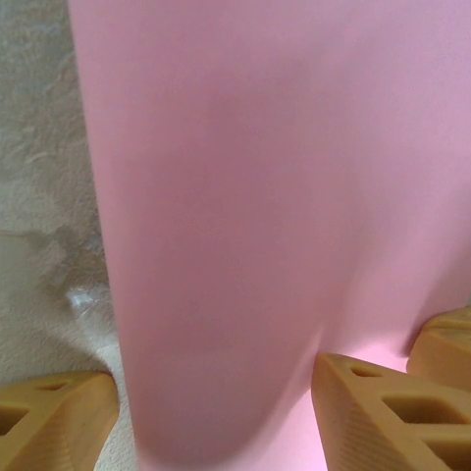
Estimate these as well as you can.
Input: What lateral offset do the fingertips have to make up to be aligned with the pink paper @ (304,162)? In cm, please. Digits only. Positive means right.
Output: +1.9
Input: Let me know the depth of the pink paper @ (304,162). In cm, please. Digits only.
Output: 7.3
